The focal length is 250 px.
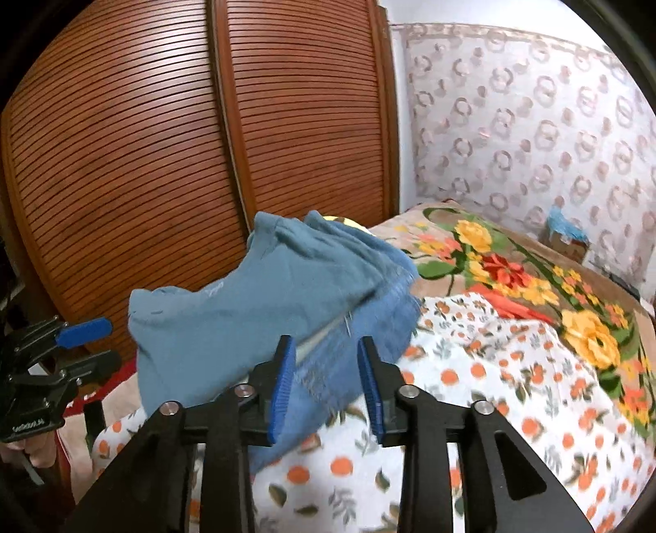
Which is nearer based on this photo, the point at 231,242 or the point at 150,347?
the point at 150,347

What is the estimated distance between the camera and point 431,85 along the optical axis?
1.362 meters

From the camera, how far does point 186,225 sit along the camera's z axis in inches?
24.03

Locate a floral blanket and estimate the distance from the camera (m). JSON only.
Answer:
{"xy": [512, 270], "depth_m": 0.778}

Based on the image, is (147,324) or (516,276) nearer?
(147,324)

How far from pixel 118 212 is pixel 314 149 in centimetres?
62.4

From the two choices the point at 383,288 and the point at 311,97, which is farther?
the point at 311,97

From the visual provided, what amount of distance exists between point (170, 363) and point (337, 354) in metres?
0.134

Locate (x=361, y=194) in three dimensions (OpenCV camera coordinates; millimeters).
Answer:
(155, -373, 1015)

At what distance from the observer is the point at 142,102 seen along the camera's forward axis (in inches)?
15.20

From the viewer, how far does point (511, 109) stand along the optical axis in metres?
1.041

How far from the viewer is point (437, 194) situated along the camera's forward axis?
1830 mm

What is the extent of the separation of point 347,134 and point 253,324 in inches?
34.67

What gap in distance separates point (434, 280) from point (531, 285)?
40.6cm

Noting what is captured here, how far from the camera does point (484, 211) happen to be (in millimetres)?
1581

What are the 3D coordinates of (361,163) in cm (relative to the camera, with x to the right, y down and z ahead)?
(14.8, -48.2, 94.7)

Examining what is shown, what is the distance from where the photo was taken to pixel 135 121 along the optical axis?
1.311 ft

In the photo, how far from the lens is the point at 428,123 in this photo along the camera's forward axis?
61.87 inches
